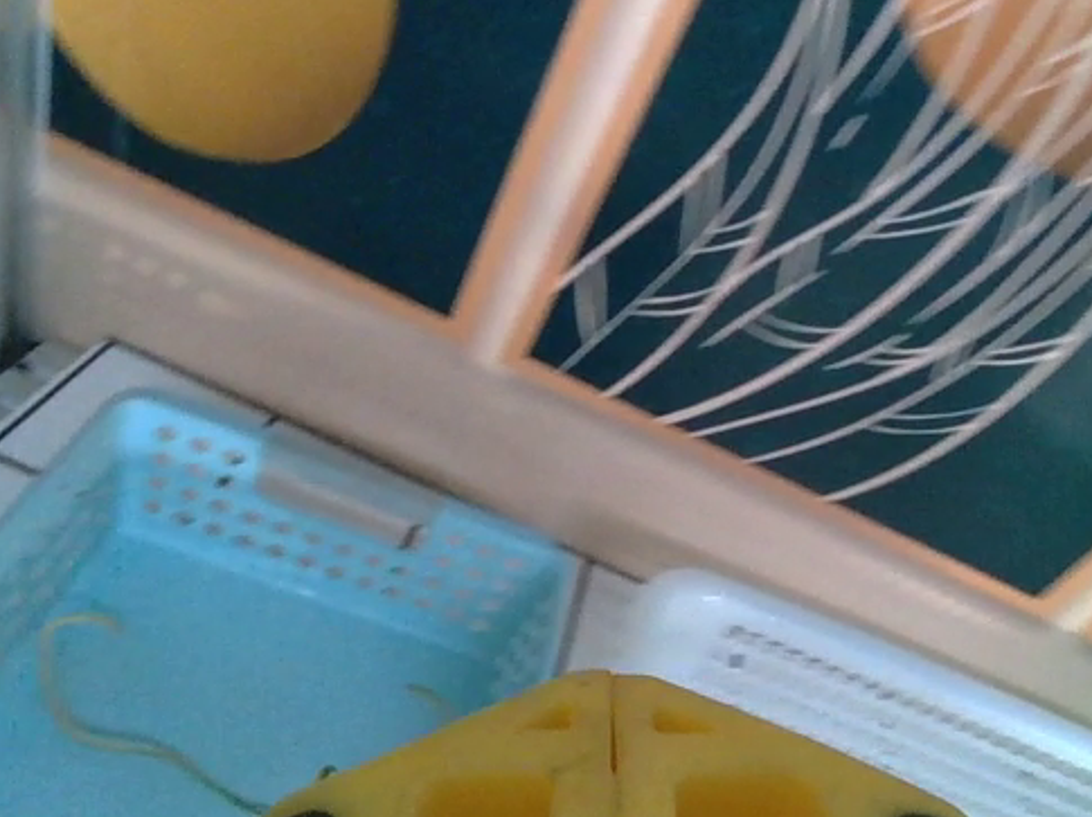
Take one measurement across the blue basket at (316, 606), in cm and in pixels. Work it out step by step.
Actual span ≈ 15.4 cm
Edge pixels: (47, 475), (263, 802)
Apparent span = sqrt((263 - 47)^2 + (802 - 475)^2) = 392 px
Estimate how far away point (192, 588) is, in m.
0.41
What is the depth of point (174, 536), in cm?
41.4
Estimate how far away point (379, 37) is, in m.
0.38
